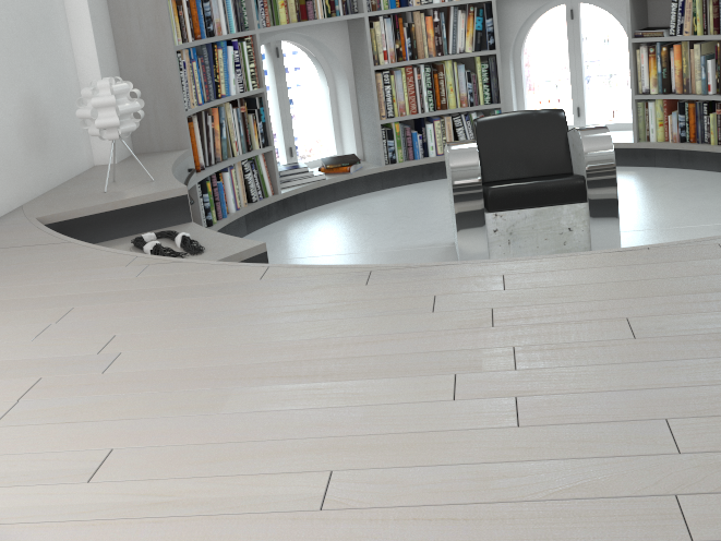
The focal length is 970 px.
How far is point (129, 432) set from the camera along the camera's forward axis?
6.74 feet

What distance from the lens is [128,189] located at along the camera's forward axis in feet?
15.1

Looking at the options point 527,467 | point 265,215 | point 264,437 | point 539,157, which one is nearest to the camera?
point 527,467

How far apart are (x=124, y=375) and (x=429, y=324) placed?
2.47 ft

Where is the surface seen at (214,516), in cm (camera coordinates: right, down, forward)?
(-25, 42, 170)

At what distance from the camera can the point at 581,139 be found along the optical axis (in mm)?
4803

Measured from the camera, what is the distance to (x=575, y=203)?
4.85 m

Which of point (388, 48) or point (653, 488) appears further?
point (388, 48)

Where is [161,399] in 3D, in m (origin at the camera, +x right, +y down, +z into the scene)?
(-0.44, 0.29, 2.19)

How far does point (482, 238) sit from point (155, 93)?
2074 millimetres

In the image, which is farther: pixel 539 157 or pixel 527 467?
pixel 539 157

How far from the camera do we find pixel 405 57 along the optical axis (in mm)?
6912

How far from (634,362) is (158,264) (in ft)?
5.74

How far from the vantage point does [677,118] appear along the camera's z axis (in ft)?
21.5

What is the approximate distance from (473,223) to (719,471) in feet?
10.8

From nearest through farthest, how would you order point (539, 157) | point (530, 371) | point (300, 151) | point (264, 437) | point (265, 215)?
point (264, 437), point (530, 371), point (539, 157), point (265, 215), point (300, 151)

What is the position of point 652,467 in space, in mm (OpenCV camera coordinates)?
(498, 334, 1673)

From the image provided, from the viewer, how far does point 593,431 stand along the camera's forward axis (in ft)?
5.96

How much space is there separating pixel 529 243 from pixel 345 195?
2277mm

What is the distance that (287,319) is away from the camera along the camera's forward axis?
260 cm

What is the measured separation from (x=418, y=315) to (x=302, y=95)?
81.3ft

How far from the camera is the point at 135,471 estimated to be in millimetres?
1886

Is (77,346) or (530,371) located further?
(77,346)
